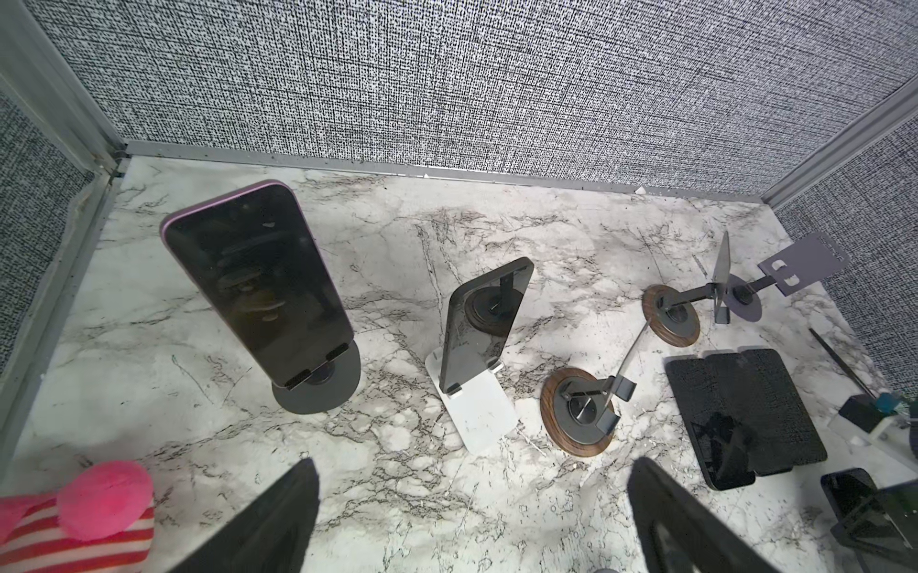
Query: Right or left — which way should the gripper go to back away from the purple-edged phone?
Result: right
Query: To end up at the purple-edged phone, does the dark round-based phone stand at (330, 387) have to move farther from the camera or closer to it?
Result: closer
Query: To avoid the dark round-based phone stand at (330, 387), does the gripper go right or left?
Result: right
